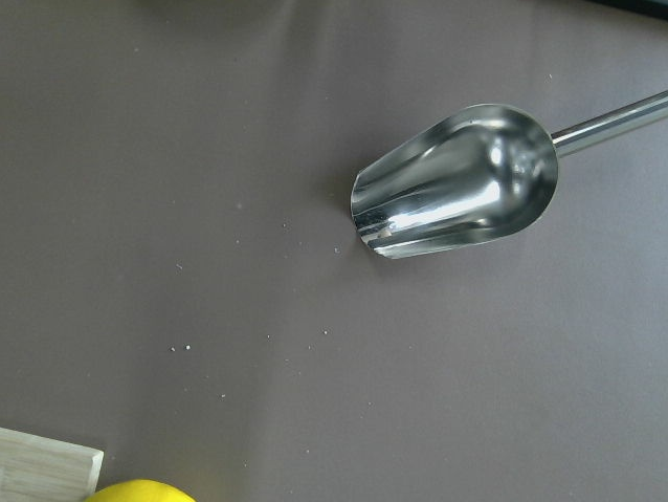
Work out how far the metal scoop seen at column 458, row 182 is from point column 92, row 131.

~27.9 centimetres

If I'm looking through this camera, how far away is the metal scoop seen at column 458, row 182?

Maybe 34.8 centimetres.

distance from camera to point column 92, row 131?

It's 37.1 centimetres away.

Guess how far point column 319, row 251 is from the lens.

36.9 centimetres.

